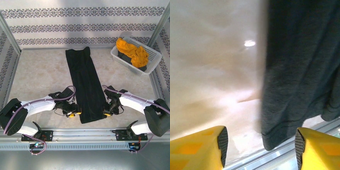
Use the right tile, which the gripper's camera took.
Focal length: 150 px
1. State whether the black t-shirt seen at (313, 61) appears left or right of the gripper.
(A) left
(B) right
(B) right
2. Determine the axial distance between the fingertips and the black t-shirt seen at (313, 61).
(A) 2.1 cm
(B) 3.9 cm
(B) 3.9 cm
